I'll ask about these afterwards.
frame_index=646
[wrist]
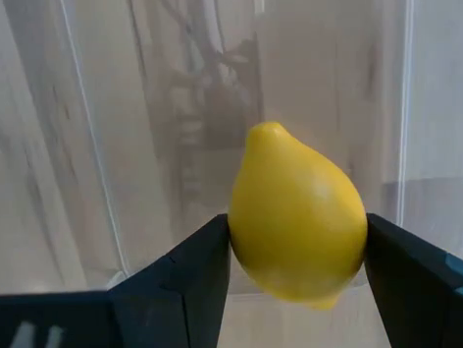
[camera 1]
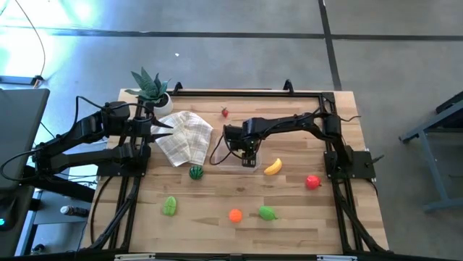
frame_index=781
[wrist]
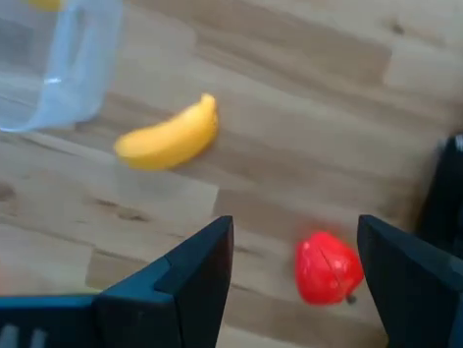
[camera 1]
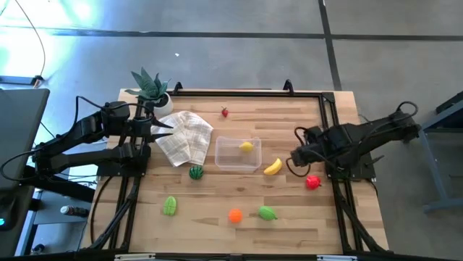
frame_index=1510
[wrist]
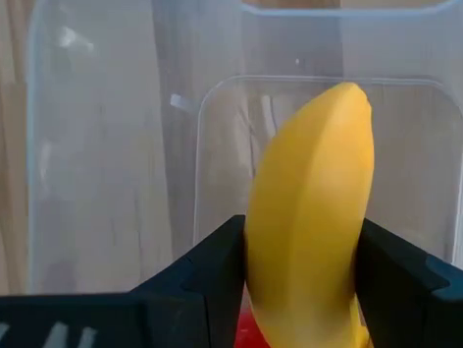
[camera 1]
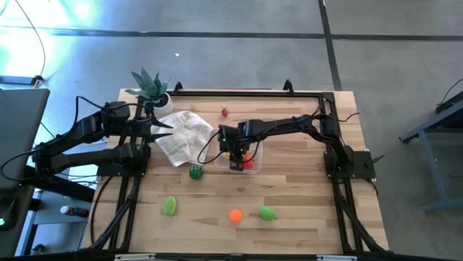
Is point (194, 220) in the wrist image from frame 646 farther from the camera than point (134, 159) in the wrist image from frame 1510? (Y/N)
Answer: N.
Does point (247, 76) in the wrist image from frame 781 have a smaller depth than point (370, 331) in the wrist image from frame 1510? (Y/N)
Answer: N.
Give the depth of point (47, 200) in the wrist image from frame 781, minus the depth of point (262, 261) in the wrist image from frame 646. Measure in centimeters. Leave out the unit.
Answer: 22.6
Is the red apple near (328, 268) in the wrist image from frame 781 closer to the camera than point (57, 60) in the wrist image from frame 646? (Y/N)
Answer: N.
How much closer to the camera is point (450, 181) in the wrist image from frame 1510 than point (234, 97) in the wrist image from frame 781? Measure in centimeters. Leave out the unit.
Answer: 16.0
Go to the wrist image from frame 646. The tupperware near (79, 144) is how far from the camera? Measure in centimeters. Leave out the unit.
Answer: 12.9
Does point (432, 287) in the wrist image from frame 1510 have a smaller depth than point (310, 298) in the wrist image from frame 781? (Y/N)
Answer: Y.
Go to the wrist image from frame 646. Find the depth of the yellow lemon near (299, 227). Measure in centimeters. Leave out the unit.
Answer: 8.7
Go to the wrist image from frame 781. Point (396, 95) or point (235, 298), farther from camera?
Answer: point (235, 298)
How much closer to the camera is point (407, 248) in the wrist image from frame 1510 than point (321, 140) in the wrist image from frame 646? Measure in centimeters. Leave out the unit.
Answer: 4.6
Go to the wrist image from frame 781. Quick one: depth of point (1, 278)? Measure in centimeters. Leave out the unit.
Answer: 33.5
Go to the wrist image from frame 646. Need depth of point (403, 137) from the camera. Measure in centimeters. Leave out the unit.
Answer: 11.6
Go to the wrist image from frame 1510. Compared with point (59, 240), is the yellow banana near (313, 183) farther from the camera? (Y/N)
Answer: N.
